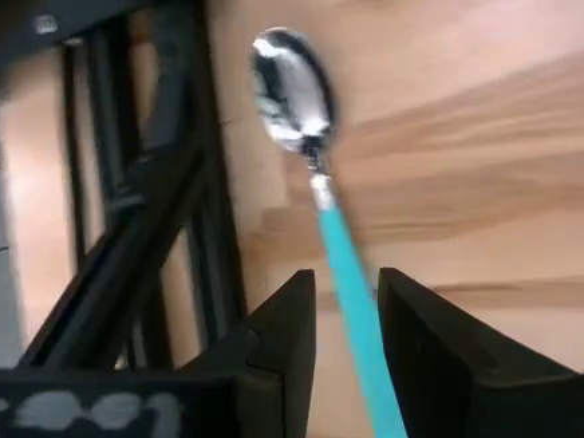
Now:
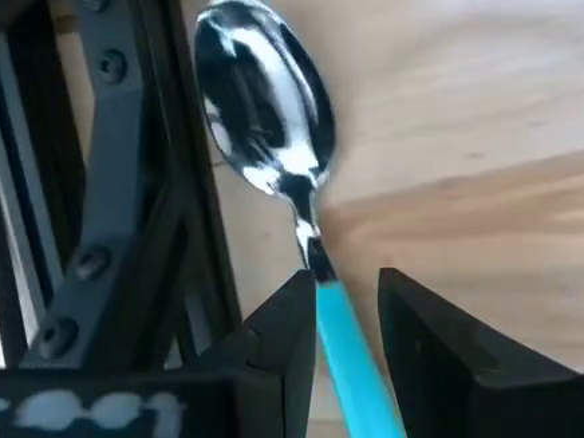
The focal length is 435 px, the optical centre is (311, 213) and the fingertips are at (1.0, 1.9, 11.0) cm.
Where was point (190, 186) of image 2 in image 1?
[210, 134]
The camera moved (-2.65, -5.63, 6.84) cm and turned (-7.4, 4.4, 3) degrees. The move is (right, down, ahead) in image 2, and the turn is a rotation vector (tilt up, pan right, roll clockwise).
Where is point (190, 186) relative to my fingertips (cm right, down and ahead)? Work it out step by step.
Match in image 1: (210, 134)
Lens distortion: small
Without the rotation = (210, 134) rotated by (7.4, -4.4, -3) degrees = (164, 78)
Parallax in y = 78 − 186 = -108 px
Pixels from centre = 78 − 213 = -135 px
Depth = (focal length × move down − pixels from centre × move ahead) / parallax = (435 × (-5.63) − (-135) × 6.84) / (-108) = (-2449.05 − (-923.4)) / (-108) = -1525.65 / (-108) = 14.1 cm
Right of the camera = (x − centre x) × depth / focal length = (190 − 311) × 14.1 / 435 = -3.9 cm
Down from the camera = (y − centre y) × depth / focal length = (186 − 213) × 14.1 / 435 = -0.9 cm
Offset = (right, down, depth) − fingertips = (-3.9, -0.9, 14.1) − (1.0, 1.9, 11.0) = (-4.9, -2.8, 3.1) cm
Would the fingertips close on that exact spot? no
